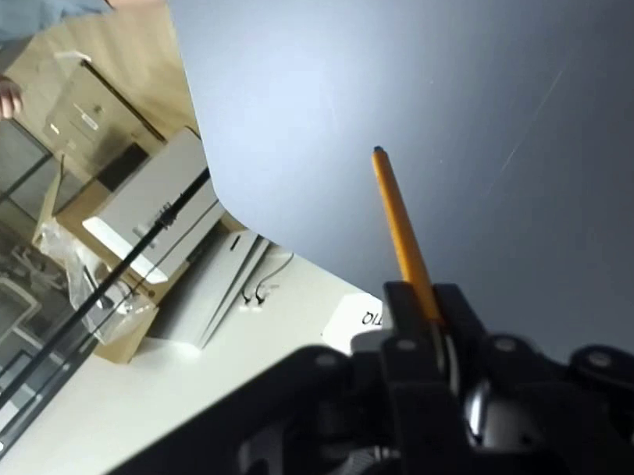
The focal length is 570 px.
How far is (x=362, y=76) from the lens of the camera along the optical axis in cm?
42.0

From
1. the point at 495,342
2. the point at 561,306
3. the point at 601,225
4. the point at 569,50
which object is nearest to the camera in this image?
the point at 495,342

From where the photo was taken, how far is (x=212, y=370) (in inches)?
94.79

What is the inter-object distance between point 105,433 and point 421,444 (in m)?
2.81

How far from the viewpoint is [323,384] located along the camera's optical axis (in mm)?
111

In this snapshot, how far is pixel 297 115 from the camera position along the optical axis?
49.5 centimetres

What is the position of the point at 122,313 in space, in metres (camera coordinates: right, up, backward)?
(-0.926, -0.363, -2.736)

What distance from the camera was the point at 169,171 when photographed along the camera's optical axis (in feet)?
7.50

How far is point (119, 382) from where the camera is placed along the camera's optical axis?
2.74 m

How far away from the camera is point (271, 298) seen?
2.43 meters

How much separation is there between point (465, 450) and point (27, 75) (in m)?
3.23

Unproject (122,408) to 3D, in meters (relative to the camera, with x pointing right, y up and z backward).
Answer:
(-0.890, -0.786, -2.616)

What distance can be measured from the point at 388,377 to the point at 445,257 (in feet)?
1.44

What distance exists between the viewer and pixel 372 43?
0.39 m

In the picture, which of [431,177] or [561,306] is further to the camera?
[561,306]

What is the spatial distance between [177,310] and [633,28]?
252.2 centimetres

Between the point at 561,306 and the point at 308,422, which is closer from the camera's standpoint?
the point at 308,422

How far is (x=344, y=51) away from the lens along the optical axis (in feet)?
1.35

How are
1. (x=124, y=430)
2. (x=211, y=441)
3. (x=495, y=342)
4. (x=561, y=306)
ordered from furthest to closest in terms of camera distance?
(x=124, y=430), (x=561, y=306), (x=495, y=342), (x=211, y=441)

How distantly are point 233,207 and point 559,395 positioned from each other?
620 mm

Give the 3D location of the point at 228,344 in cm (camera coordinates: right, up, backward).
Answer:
(-37.8, -45.7, -243.3)

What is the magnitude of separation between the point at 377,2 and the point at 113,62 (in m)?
2.22

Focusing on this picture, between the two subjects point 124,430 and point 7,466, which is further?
point 7,466
